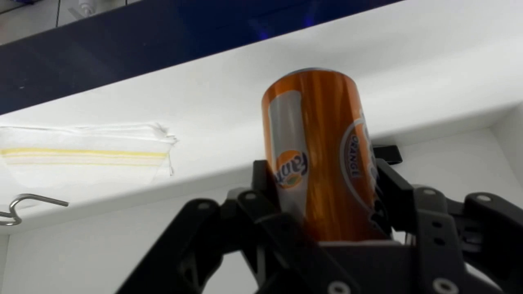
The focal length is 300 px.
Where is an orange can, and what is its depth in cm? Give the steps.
Position in the image: (318, 148)
Endpoints: (270, 167), (372, 148)
Size in pixels = √((372 - 270)² + (167 - 148)²) = 104 px
Physical size ≈ 5.0 cm
Distance from the camera = focal length × physical size / size in pixels = 300 × 5.0 / 104 = 14.4 cm
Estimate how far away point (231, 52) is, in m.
0.206
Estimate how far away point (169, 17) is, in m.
0.227
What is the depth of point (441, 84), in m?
0.302
